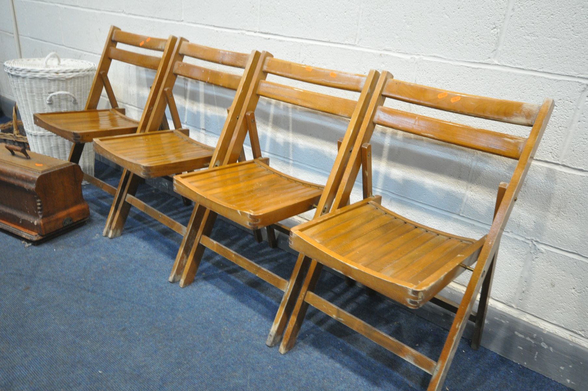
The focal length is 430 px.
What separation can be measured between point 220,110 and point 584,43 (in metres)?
1.61

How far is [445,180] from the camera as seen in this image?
160 centimetres

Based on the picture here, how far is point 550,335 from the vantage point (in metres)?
1.47

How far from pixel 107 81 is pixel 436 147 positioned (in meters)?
1.79

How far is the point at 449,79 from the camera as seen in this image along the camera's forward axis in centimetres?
152

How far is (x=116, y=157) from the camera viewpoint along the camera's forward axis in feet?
5.65

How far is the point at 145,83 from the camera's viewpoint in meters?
2.64

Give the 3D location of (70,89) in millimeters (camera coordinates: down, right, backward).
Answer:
(-595, -1255, -2434)

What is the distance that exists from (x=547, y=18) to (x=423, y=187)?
0.67 metres

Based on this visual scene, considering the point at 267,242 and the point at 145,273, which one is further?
the point at 267,242

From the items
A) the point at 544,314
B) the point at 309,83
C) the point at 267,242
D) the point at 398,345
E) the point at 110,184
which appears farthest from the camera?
the point at 110,184

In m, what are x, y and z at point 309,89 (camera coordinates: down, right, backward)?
(-0.47, 0.07, -1.91)

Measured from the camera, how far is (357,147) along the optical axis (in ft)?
4.80

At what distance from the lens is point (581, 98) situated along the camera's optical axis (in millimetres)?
1291

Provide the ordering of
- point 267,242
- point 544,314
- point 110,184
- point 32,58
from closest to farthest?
point 544,314 → point 267,242 → point 110,184 → point 32,58

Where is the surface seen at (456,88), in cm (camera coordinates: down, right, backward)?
(-37, 57, -152)

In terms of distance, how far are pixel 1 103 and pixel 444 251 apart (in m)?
4.14

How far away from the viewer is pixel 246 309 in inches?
65.7

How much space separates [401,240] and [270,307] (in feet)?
2.06

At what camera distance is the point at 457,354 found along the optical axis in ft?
5.06

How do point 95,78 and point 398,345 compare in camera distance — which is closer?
point 398,345

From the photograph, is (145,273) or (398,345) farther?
(145,273)

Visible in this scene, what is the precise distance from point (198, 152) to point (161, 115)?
0.38m
